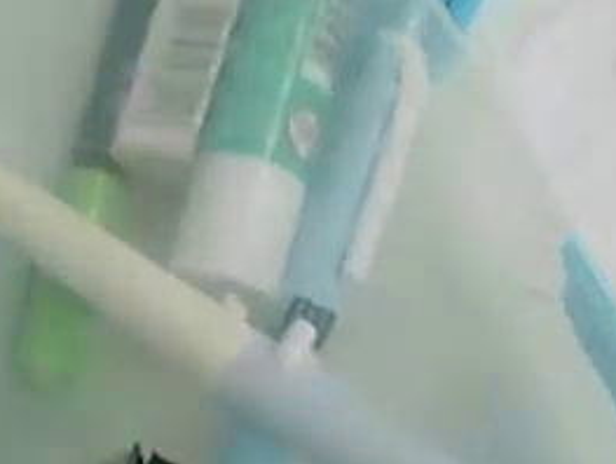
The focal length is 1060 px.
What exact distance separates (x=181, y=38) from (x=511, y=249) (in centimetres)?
7.8

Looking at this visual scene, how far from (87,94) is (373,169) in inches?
2.39

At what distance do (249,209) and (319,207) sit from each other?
13 millimetres

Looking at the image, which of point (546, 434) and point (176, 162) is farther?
point (176, 162)

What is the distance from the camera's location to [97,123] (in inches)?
8.22

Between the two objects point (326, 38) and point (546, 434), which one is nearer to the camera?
point (546, 434)

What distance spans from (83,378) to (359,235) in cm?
5.6

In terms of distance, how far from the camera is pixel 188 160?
0.200 metres

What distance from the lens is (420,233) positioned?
194mm

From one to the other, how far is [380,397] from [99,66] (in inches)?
3.53

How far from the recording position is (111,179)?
20.3 centimetres

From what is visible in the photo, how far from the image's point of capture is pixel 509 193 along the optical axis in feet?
0.642

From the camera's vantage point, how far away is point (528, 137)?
0.200m

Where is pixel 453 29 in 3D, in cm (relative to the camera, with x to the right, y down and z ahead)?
(2.8, -3.9, 21.1)

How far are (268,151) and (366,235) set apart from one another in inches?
0.95

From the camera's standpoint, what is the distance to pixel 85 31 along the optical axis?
0.723 feet

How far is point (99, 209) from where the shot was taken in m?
0.199

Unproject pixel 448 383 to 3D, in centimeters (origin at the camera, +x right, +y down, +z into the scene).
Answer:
(2.4, 2.6, 18.2)

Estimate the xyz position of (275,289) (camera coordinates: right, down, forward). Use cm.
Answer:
(-0.6, 1.0, 18.8)

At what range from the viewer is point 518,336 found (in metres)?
0.184
